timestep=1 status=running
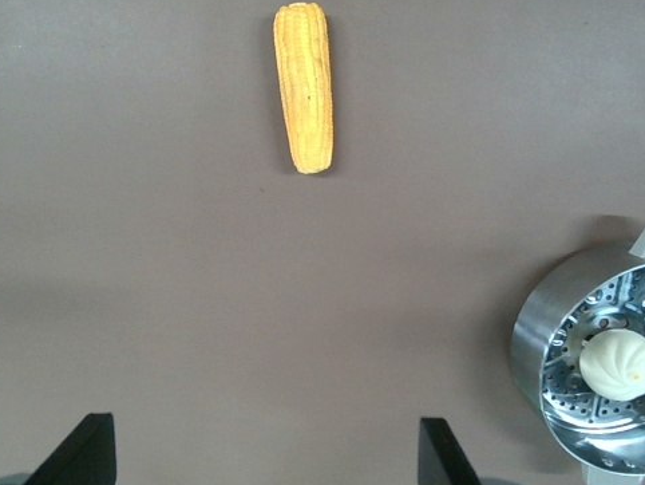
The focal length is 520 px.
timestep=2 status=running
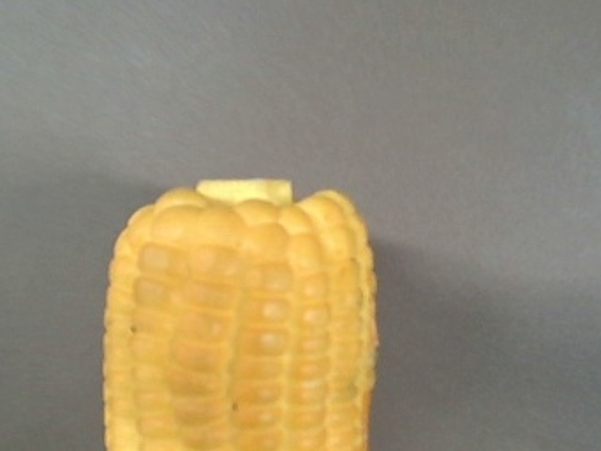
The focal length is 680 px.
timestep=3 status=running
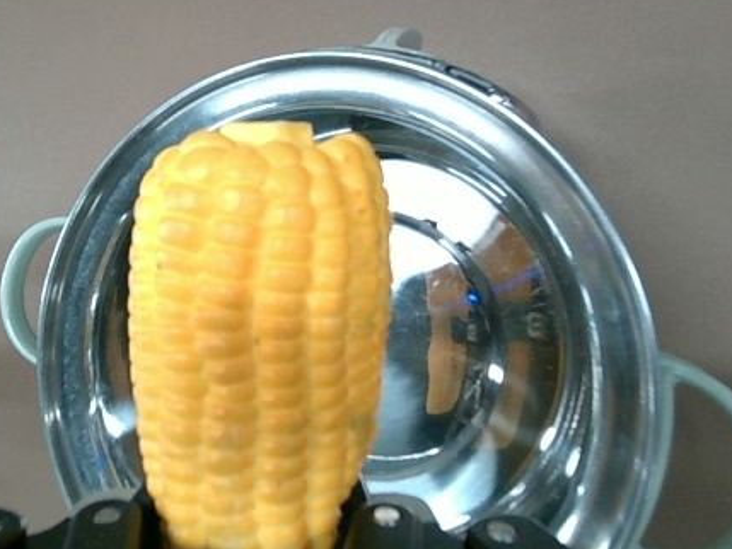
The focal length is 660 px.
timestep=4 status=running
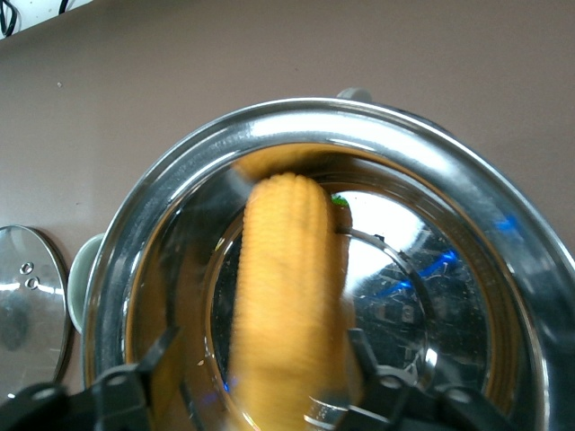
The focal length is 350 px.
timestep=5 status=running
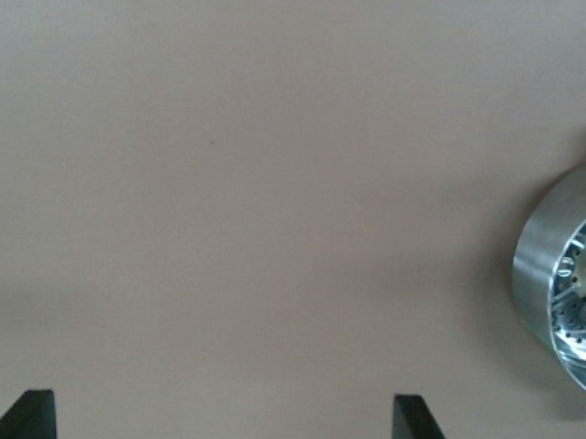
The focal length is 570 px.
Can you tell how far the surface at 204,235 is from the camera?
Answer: 56.0 centimetres
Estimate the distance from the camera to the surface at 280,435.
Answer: 62.8 centimetres
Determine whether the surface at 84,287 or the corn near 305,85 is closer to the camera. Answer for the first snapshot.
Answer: the corn near 305,85
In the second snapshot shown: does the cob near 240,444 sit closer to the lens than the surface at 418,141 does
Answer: yes
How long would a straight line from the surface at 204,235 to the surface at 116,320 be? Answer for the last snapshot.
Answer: 12.9 centimetres
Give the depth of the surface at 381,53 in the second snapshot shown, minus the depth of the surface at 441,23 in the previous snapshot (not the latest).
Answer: -8.5 centimetres
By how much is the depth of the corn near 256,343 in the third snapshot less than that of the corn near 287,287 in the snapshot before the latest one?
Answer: 7.4 centimetres
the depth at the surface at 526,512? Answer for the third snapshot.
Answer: 26.3 centimetres
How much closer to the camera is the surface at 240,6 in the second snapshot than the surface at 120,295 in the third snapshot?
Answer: 9.6 centimetres
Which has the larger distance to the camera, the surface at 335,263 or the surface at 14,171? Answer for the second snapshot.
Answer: the surface at 14,171
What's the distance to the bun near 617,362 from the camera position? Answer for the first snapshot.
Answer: 56.1 centimetres
